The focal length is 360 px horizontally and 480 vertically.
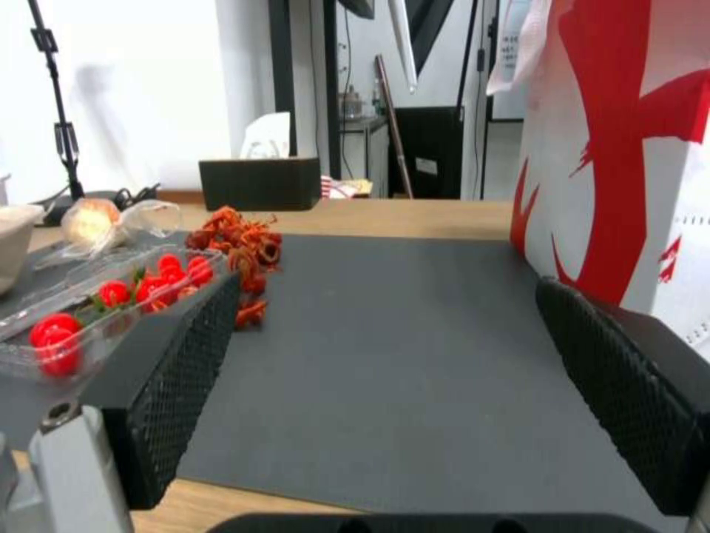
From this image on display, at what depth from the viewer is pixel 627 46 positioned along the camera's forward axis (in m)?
0.244

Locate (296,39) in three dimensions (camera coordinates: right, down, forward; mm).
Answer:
(-174, -500, 1038)

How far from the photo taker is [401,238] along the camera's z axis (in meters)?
0.569

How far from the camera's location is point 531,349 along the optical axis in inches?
12.28

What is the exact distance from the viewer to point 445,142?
8.175ft

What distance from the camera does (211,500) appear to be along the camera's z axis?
0.207 m

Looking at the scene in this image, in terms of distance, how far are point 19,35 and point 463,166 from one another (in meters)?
2.373

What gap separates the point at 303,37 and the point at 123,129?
1.757 ft

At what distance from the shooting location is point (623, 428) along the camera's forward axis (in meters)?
0.086

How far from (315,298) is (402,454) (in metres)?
0.207

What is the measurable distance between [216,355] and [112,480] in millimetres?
43

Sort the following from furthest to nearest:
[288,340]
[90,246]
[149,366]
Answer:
[90,246]
[288,340]
[149,366]

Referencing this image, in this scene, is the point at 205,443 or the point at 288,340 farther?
the point at 288,340

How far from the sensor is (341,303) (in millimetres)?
400

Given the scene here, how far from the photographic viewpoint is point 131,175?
2.968 feet

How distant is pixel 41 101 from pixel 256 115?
53.4 centimetres

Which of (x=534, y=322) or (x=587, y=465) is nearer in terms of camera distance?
(x=587, y=465)

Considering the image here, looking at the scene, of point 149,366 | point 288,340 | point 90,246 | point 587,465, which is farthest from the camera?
point 90,246

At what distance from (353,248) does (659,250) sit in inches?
14.70

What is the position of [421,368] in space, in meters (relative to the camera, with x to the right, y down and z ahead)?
(0.054, 0.061, 0.299)

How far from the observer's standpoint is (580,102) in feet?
0.959

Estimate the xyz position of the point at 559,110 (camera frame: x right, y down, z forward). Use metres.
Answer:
(0.184, -0.108, 0.324)
